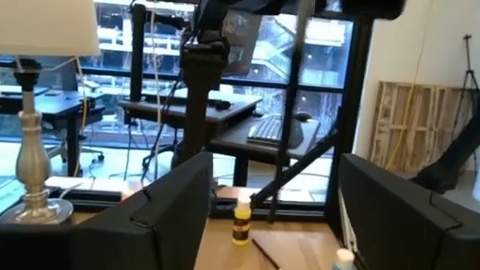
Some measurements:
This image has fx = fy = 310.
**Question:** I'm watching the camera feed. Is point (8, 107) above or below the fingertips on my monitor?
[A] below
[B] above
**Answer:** B

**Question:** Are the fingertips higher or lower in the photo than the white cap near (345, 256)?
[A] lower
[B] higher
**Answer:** B

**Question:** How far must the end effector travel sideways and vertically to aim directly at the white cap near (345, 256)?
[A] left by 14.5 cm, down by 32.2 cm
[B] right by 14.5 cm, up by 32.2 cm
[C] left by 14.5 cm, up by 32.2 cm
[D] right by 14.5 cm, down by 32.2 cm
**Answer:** D

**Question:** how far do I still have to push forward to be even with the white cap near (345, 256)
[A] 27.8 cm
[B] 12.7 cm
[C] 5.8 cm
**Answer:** A

